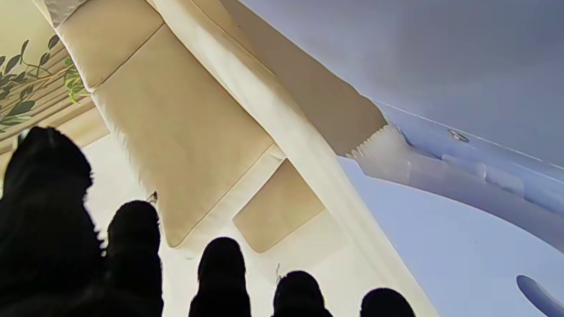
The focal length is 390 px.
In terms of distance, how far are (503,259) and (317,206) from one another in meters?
0.320

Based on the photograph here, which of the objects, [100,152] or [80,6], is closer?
[100,152]

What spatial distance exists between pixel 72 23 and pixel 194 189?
49.5cm

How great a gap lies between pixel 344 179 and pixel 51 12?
711 millimetres

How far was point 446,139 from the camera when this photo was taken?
0.252 metres

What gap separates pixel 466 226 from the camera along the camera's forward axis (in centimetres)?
24.8

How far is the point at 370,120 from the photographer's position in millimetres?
381

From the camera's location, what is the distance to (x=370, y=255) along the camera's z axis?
52.7cm

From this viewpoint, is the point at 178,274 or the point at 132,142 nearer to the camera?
the point at 178,274

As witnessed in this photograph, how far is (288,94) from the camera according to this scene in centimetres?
62.5

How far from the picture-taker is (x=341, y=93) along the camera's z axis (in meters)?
0.405

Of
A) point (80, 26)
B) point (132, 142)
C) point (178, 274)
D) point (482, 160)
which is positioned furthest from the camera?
point (80, 26)

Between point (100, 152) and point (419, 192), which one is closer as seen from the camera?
point (419, 192)

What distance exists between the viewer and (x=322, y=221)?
543 mm

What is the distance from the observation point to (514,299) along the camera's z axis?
259 mm

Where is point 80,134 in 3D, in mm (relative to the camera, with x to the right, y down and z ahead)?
(-373, -44, 674)

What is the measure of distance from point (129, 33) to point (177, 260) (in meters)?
0.494

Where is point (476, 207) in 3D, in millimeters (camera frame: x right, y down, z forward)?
(103, 26, 228)

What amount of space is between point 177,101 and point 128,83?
12.5cm

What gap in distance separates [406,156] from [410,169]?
15 millimetres

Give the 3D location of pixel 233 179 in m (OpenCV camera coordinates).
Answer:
(-0.074, 0.030, 0.576)

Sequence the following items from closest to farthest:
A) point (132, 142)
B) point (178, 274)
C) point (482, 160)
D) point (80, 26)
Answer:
point (482, 160)
point (178, 274)
point (132, 142)
point (80, 26)

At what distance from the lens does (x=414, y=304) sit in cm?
50.8
